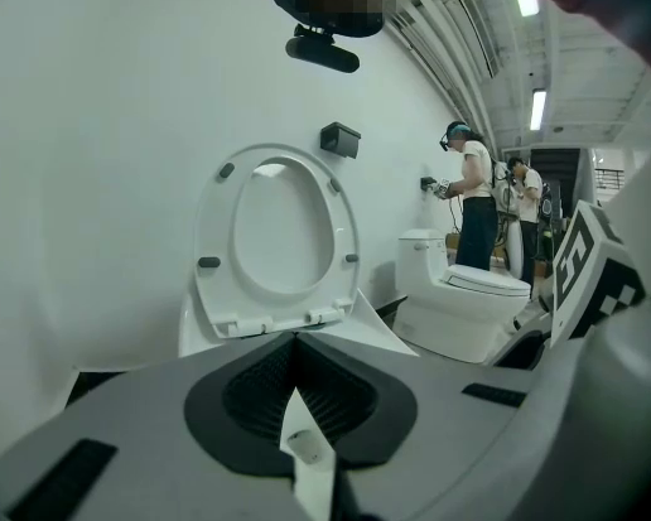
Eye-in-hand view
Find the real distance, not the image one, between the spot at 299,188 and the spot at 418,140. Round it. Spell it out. one hundred sixty-one centimetres
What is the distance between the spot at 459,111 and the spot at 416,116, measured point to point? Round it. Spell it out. one hundred eighty-six centimetres
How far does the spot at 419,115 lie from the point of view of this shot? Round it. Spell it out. one hundred forty-three centimetres
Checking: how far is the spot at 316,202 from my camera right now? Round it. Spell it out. forty-three centimetres
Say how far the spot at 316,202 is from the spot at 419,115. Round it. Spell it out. one hundred eighty-three centimetres
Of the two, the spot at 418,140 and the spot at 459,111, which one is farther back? the spot at 459,111
